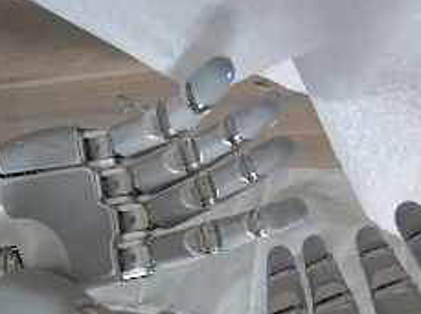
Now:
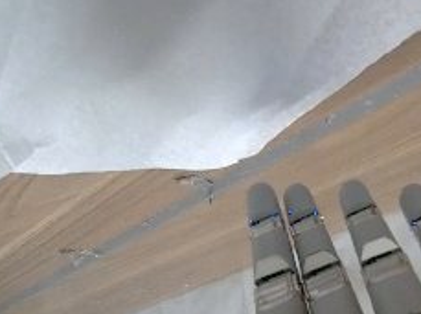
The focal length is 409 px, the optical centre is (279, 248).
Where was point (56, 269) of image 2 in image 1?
[97, 107]
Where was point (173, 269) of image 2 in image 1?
hidden
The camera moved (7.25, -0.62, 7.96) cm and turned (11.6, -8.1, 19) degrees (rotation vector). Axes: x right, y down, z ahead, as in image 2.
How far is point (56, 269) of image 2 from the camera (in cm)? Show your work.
Match in image 1: (97, 107)
Lens distortion: small, but non-square pixels can throw off triangulation
Depth by eye: about 42.6 cm
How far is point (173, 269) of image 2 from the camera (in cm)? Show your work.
Match in image 1: hidden, so can't triangulate
Depth by eye: about 54.3 cm
